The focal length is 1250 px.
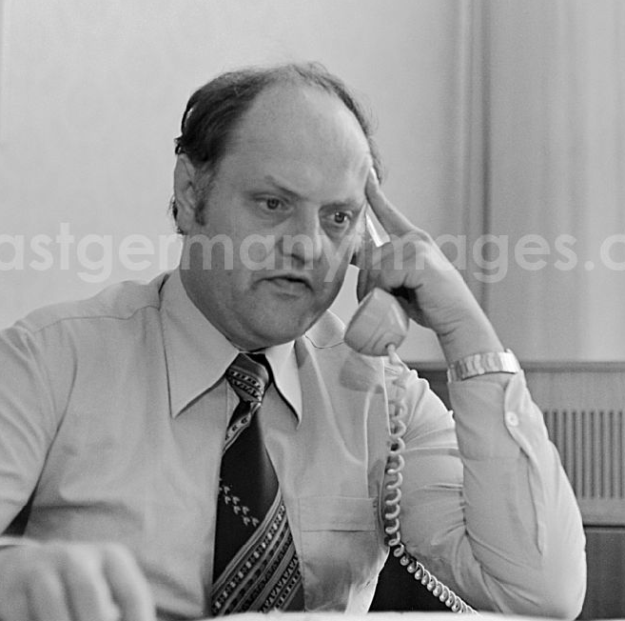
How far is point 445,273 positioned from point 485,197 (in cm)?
137

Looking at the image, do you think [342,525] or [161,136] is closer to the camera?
[342,525]

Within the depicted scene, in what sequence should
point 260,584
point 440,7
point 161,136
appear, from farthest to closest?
point 440,7
point 161,136
point 260,584

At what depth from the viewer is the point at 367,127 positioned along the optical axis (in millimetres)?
1703

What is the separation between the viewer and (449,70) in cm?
302

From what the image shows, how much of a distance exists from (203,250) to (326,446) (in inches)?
11.6

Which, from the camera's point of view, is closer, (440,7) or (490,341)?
(490,341)

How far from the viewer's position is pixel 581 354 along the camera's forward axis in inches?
107

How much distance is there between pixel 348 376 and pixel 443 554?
0.27m

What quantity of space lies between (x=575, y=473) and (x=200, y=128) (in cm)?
100

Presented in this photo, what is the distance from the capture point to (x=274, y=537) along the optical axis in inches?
57.2

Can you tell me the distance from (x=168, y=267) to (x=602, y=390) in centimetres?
88

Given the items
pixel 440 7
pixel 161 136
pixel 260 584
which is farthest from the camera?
pixel 440 7

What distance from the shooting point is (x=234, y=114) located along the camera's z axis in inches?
63.2

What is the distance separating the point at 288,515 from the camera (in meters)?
1.49

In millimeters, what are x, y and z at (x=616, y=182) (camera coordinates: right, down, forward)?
(650, -273, 2664)

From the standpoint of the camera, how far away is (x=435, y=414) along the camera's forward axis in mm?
1734

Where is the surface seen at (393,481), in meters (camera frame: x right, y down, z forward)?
(0.10, 0.22, 1.60)

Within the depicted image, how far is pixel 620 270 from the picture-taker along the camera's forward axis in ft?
8.70

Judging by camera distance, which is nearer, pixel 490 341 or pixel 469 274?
pixel 490 341

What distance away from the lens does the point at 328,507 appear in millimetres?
1550

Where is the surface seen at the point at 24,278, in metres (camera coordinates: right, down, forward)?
(-0.54, -0.06, 2.33)

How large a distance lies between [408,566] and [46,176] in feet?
3.66
